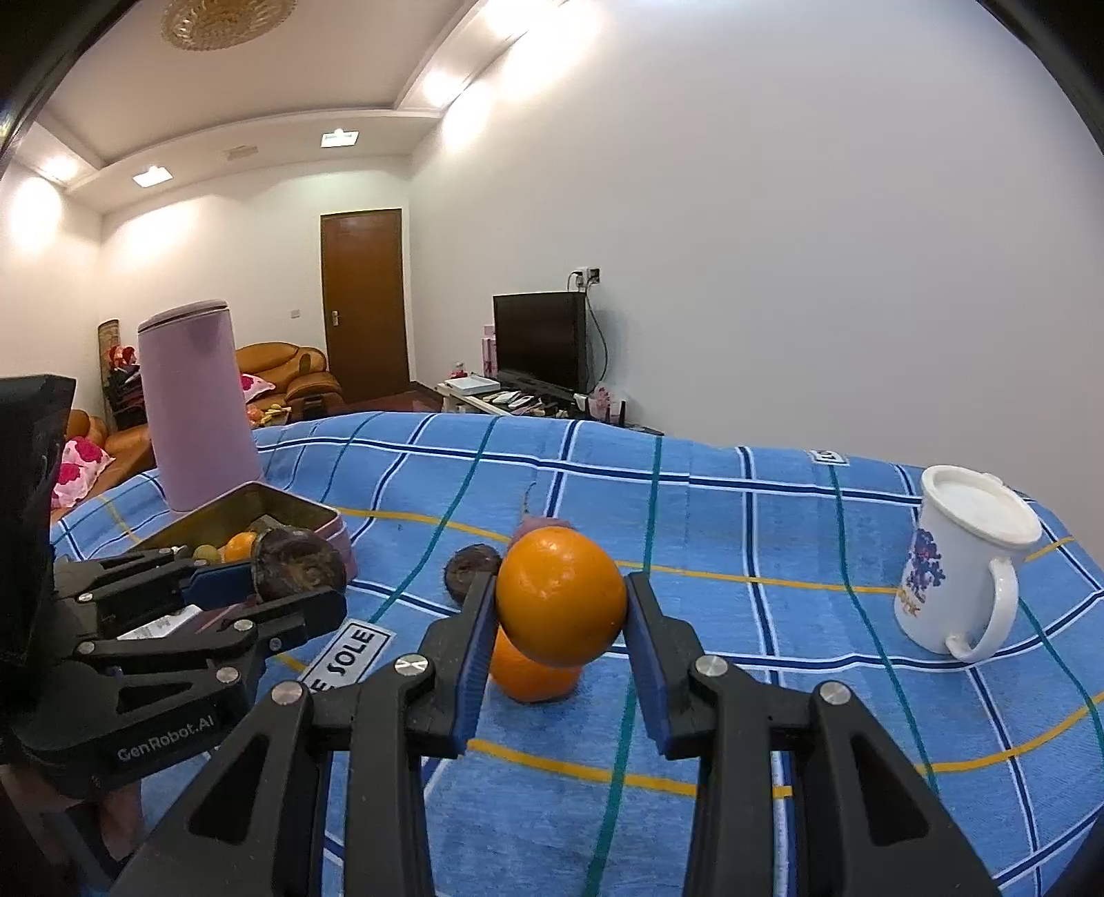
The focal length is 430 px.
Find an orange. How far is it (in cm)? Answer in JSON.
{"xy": [561, 605], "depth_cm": 9.9}
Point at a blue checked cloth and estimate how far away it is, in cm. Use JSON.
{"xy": [561, 798], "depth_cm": 13.5}
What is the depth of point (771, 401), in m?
1.20
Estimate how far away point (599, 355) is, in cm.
183.4
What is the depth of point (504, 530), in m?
0.32
